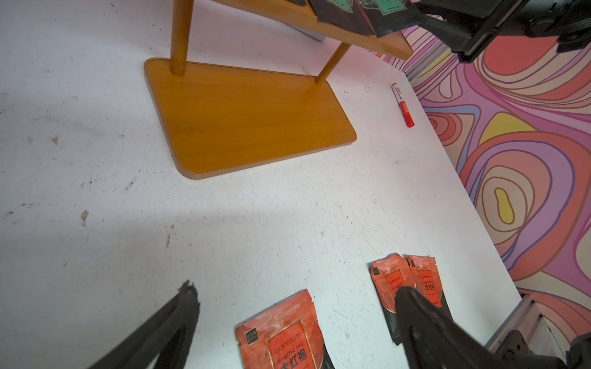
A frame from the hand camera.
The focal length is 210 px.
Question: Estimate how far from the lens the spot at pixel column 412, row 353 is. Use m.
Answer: 0.083 m

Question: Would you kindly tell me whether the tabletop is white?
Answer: Yes, the tabletop is white.

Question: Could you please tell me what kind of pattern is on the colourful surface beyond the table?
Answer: It has swirling, curvy bands in pink, purple, orange, red and yellow.

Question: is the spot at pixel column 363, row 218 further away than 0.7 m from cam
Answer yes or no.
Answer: No

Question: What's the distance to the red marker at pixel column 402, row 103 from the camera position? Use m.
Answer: 0.575 m

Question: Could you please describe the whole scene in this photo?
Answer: A wooden rack with a flat base and round posts stands on a white, slightly marked tabletop, with some dark packets on its upper shelf. Several red-orange packets lie on the table, along with a red and white marker-like item. Dark gripper parts show at the bottom edge, and a colourful patterned surface is visible on the right.

